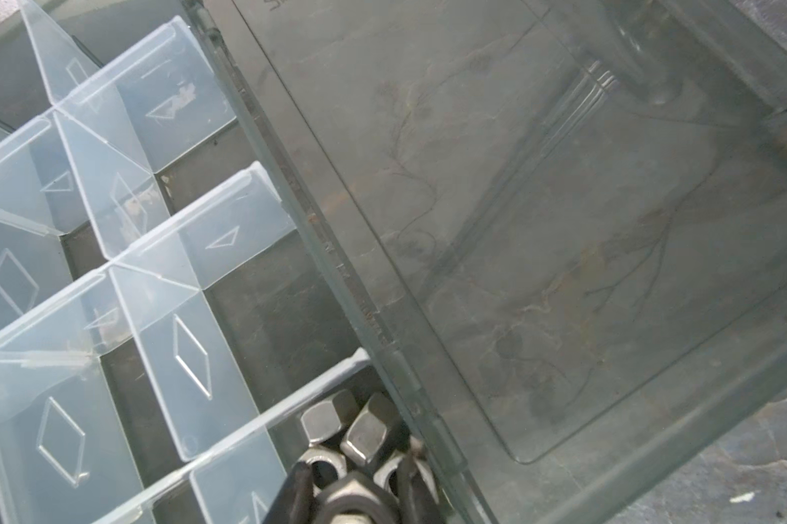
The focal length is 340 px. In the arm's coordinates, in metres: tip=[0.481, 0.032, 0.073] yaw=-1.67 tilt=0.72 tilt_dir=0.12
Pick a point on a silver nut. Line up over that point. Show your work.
Silver nut: at (325, 419)
Spot straight below the gripper: (348, 481)
Offset right in the image: about -0.015 m
Offset up in the image: about 0.011 m
Image right, in the arm's axes = (cos(yaw), sin(yaw)) = (cos(-1.67), sin(-1.67)) = (-0.099, -0.995)
Image up, in the arm's axes = (-sin(yaw), cos(yaw)) = (0.995, -0.099)
Move = offset right * image right + offset up * image up = -0.015 * (-0.099, -0.995) + 0.011 * (0.995, -0.099) = (0.012, 0.014) m
Target = tip + move = (0.481, 0.032) + (0.012, 0.014) = (0.493, 0.046) m
Distance to move = sqrt(0.012^2 + 0.014^2) = 0.018 m
Lined up before moving (within 0.02 m)? 0.018 < 0.02, so yes
